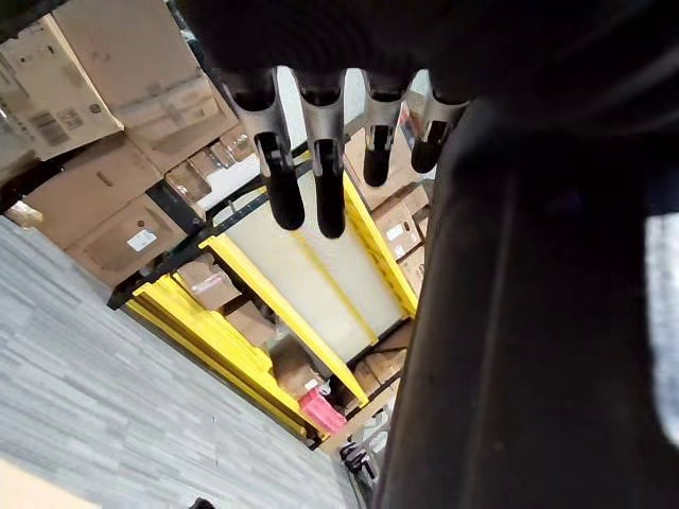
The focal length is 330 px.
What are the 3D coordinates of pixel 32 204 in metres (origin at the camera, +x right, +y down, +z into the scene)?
(-1.033, -0.227, 1.086)

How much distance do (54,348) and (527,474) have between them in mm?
1230

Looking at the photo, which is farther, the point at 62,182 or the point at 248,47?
the point at 62,182

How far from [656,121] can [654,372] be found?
6.1cm

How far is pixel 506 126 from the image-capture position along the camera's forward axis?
111 millimetres

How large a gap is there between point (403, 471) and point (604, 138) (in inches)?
4.53

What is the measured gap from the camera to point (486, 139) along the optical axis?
0.12 metres

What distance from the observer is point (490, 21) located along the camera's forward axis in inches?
2.62

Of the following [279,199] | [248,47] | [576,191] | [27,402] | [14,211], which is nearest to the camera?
[248,47]

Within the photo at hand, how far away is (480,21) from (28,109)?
3.708 ft

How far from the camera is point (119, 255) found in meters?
1.25

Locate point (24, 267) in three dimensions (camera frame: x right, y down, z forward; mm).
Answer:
(-1003, -16, 1030)

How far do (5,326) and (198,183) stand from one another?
2.476ft

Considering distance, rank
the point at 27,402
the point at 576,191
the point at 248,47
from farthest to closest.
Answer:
1. the point at 27,402
2. the point at 576,191
3. the point at 248,47

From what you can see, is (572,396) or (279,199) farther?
(279,199)

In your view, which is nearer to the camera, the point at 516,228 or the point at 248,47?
the point at 248,47

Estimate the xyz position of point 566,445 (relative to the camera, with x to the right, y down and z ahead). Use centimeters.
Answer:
(5.1, 4.0, 7.7)

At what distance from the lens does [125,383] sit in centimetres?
108.4

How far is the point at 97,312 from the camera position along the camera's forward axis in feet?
3.87

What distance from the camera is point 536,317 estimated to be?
3.53 inches

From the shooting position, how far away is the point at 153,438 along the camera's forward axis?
1024 millimetres

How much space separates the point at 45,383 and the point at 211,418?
0.64 meters

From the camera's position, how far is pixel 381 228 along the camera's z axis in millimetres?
1659
